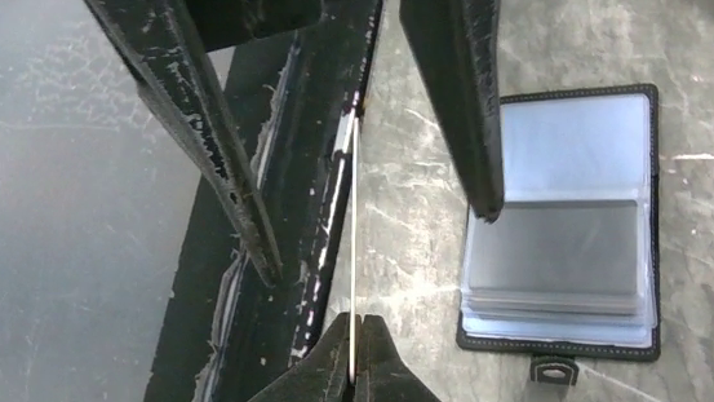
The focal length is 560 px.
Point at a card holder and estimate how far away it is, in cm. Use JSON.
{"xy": [558, 300], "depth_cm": 29.3}
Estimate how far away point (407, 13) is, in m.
0.159
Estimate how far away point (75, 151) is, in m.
0.489
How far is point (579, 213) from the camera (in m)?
0.303
